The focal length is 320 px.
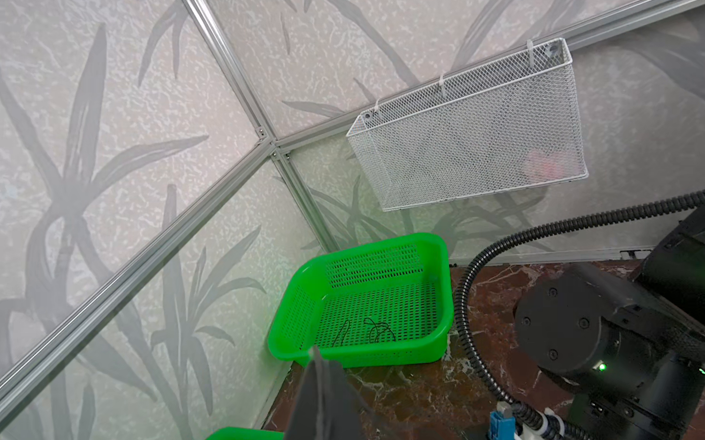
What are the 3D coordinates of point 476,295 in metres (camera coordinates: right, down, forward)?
(0.243, 0.137, 0.677)

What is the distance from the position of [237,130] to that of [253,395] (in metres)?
0.545

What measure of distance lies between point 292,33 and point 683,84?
0.637 meters

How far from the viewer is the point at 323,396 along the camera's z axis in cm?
7.9

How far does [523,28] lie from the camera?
1.680 ft

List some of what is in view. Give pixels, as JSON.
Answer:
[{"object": "white mesh bin", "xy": [464, 133]}]

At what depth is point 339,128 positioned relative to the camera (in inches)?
27.52

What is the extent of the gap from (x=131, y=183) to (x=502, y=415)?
583mm

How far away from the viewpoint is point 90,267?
1.511 ft

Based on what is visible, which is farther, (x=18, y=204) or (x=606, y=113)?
(x=606, y=113)

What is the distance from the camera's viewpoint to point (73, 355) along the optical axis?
1.431 ft

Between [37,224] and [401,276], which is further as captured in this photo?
[401,276]

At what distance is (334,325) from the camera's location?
0.762 metres

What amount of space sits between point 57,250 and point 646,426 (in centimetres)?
64.4

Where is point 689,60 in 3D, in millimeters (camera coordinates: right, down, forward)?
(468, -212, 479)

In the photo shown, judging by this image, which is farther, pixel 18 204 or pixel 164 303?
pixel 164 303

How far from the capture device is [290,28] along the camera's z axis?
0.623 meters

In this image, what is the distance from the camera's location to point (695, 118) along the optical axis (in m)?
0.519
